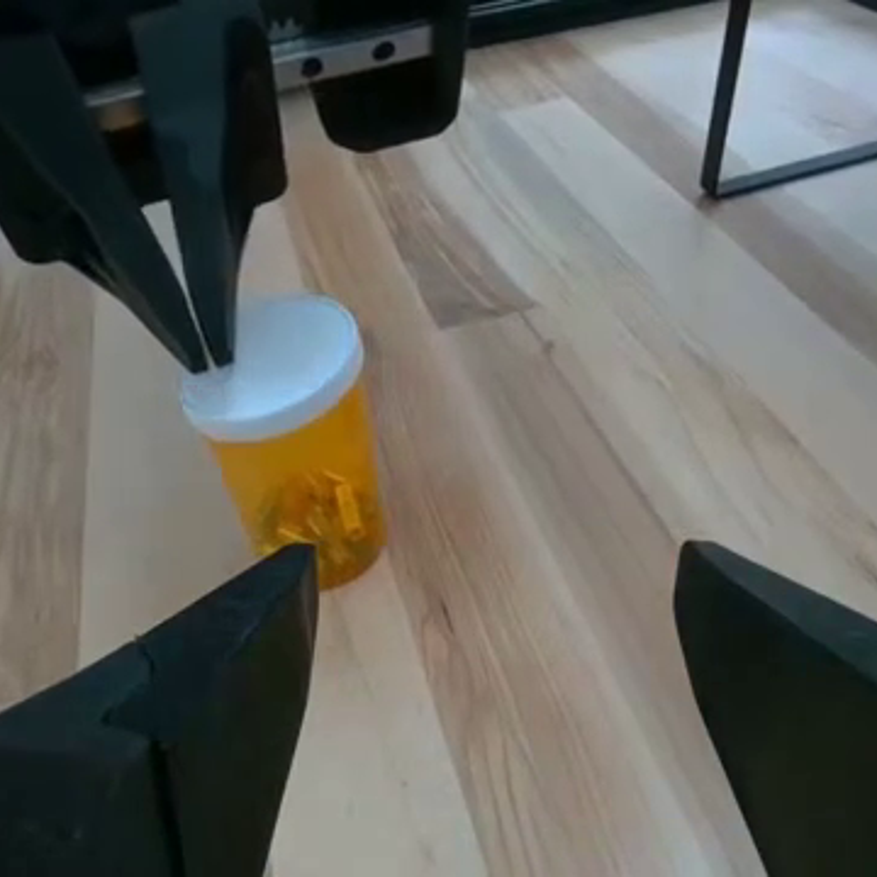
The white cap located at x=252, y=400 left or right of gripper?
left
Can you tell me whether moving the gripper 10cm forward would bring its fingertips beyond the white cap located at x=252, y=400? Reply YES or NO.
YES
